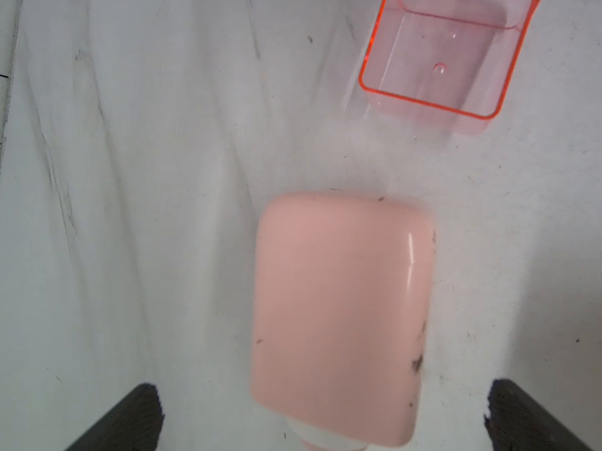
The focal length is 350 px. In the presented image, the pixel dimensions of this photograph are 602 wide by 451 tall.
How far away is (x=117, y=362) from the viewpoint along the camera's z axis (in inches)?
8.87

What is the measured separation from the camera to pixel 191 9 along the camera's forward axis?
18.1 centimetres

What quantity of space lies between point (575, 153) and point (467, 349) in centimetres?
8.8

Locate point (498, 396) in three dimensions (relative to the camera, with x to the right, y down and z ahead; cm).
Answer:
(5.0, 4.0, 9.0)

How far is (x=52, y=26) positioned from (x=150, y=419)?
24.1 cm

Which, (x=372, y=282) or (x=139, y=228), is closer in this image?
(x=372, y=282)

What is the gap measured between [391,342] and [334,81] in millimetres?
117

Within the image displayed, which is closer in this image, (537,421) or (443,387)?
(537,421)

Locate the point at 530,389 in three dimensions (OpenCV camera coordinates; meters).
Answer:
(0.096, 0.064, 0.149)

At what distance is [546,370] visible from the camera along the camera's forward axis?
0.480 ft

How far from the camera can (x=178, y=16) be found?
0.18 meters

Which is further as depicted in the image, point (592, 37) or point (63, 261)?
point (63, 261)

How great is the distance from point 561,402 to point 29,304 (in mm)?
316

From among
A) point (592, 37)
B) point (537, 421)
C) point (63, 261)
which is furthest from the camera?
point (63, 261)

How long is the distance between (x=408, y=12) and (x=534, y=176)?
0.278ft

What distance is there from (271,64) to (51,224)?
183 mm

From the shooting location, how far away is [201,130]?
0.19m

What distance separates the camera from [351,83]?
158mm

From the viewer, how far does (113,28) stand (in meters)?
0.20

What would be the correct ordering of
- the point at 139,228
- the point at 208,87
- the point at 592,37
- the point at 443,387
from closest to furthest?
1. the point at 592,37
2. the point at 443,387
3. the point at 208,87
4. the point at 139,228

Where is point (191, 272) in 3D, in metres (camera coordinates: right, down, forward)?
(-0.061, 0.024, 0.199)

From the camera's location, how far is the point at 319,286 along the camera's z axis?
91mm

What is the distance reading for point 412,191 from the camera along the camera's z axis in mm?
155
